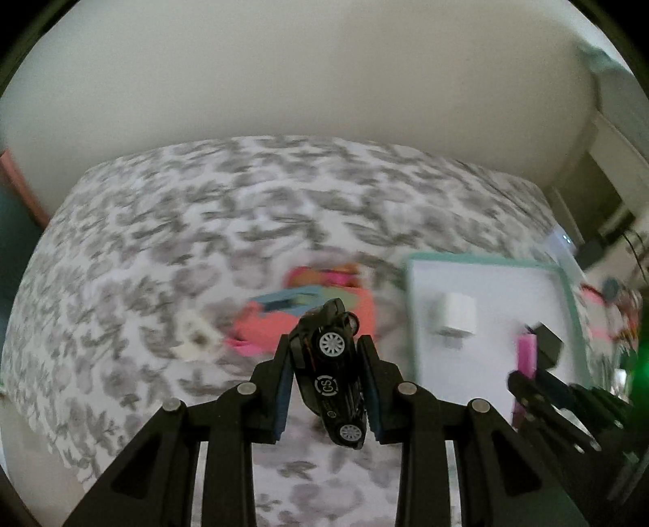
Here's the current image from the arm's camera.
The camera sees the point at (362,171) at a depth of 0.371 m.
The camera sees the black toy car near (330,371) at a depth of 0.098 m.
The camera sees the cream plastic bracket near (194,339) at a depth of 0.244 m.
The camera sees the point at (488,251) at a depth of 0.305 m.
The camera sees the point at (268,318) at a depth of 0.198 m.
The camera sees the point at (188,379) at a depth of 0.223 m.
